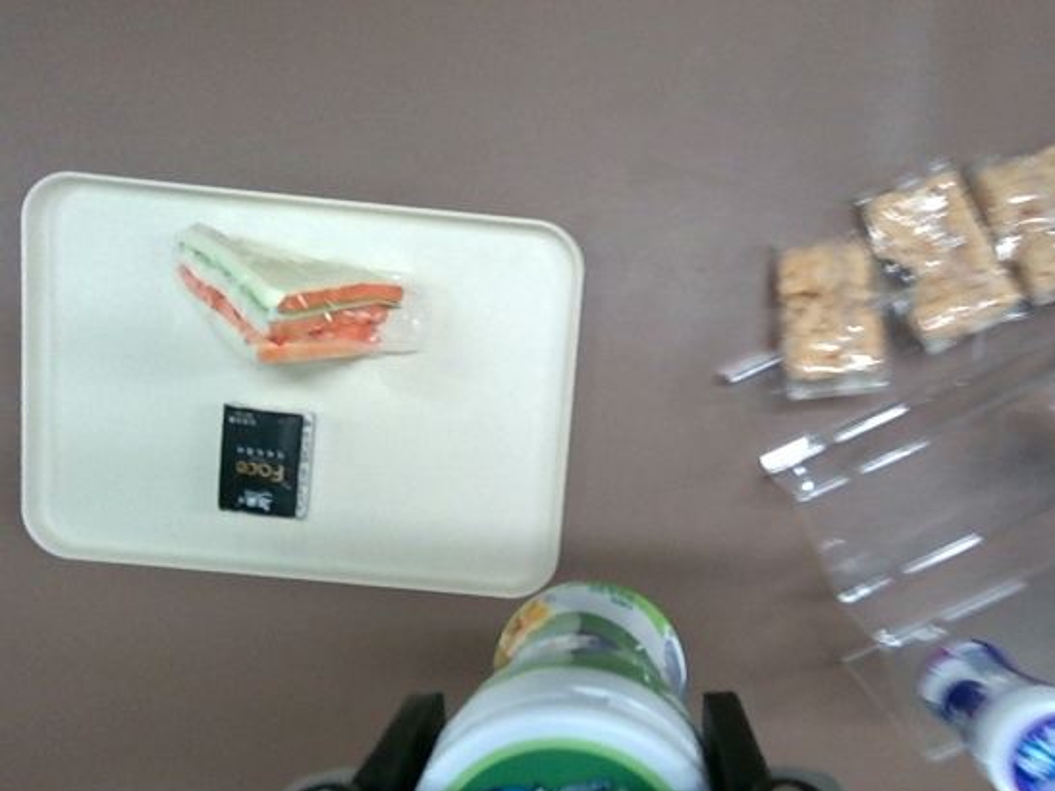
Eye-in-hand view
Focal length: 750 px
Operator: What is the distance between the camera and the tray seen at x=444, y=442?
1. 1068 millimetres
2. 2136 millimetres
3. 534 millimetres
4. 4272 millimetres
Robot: 3.
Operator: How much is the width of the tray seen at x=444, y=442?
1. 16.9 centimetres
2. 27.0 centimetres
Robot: 2.
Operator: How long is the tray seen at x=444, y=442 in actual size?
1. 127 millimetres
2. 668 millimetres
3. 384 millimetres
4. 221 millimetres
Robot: 3.
